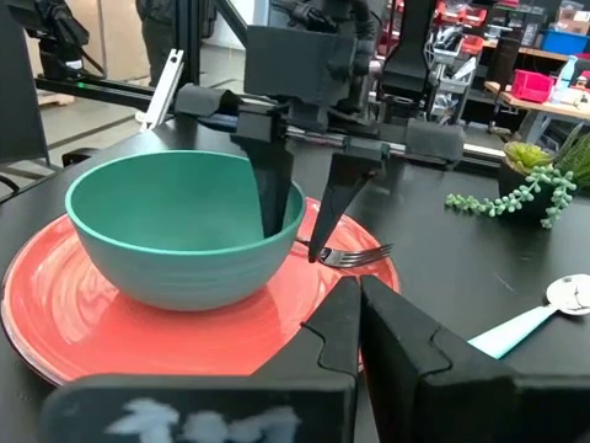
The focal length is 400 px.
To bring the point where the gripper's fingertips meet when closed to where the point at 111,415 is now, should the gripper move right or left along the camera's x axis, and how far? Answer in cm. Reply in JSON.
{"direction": "left", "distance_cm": 3.3}

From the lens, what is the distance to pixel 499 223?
474mm

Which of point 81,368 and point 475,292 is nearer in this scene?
point 81,368

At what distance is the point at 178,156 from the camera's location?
0.32 m

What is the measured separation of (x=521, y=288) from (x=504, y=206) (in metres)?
0.16

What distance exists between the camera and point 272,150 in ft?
0.85

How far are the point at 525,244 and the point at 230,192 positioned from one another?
0.34 m

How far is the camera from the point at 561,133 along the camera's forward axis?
2633mm

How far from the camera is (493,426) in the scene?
0.04 m

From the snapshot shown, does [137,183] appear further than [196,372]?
Yes

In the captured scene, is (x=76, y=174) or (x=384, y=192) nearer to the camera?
(x=76, y=174)

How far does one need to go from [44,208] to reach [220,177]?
184mm

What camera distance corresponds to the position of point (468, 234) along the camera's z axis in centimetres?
43.9

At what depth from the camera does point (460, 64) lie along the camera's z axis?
6.477ft

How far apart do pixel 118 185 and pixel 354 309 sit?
26.4 cm

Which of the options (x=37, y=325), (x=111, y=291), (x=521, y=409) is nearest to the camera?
(x=521, y=409)

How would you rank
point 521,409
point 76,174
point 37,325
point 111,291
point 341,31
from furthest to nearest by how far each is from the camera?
point 76,174, point 111,291, point 37,325, point 341,31, point 521,409

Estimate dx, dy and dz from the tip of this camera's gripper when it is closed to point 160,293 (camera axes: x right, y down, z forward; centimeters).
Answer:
(-9.5, 2.3, 12.5)

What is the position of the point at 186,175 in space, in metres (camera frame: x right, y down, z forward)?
(-0.089, -0.038, 0.329)

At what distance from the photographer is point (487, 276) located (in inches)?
14.50

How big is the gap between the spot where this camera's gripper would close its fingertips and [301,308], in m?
0.19

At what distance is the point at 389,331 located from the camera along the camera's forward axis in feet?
0.23

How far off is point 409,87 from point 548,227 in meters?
0.28

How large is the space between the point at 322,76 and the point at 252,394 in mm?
190

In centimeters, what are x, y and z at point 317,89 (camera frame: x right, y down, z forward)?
(1.2, -6.8, 20.0)

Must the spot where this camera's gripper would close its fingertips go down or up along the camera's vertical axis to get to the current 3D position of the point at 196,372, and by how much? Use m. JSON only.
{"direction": "down", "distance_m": 0.069}

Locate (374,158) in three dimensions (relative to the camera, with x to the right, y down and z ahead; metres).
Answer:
(0.050, -0.040, 0.243)
